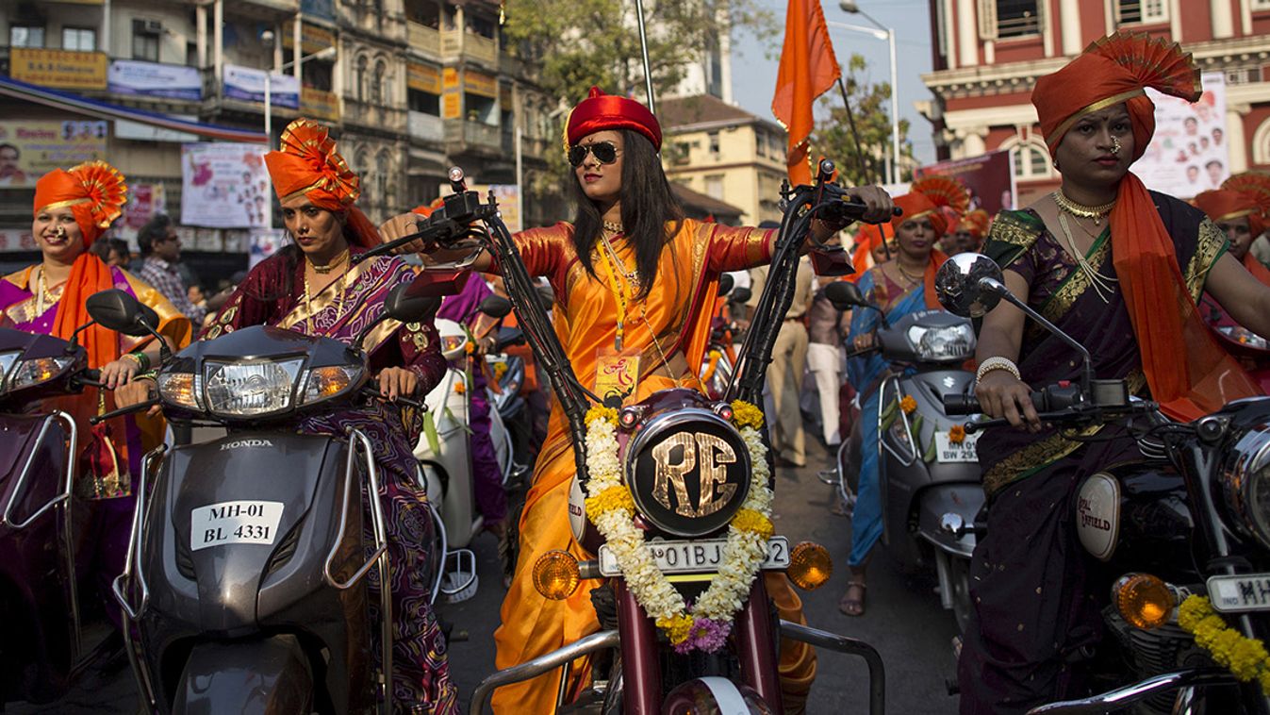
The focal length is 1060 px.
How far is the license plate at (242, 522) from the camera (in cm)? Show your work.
Edge pixels: (190, 527), (280, 521)
Physical size ≈ 21.9 cm
Size in pixels = sqrt((280 - 190)^2 + (527 - 521)^2) = 90 px
Depth = focal length * physical size / size in pixels = 1060 * 21.9 / 90 = 257.9 cm
